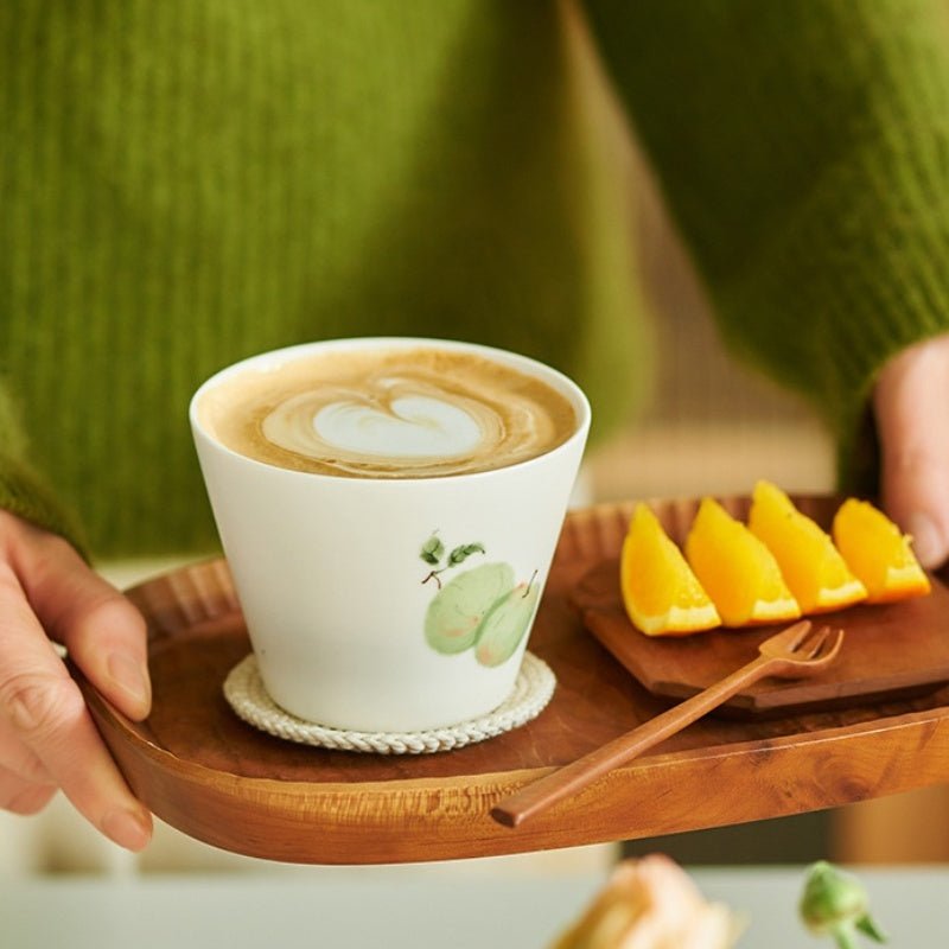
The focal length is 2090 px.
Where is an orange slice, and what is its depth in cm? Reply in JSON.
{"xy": [802, 553], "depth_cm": 56.7}
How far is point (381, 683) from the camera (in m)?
0.51
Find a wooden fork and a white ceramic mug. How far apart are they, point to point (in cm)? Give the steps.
Wooden fork: pixel (657, 728), depth ≈ 49.1 cm
White ceramic mug: pixel (389, 569), depth ≈ 49.3 cm
Offset in the image plane ≈ 7.3 cm
Depth offset = 49.3 - 49.1 = 0.2 cm
Distance = √(offset in the image plane² + depth offset²) = √(7.3² + 0.2²) = 7.3 cm
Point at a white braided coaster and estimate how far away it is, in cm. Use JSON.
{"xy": [390, 743], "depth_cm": 50.8}
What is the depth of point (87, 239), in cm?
73.9
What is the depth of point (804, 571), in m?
0.56
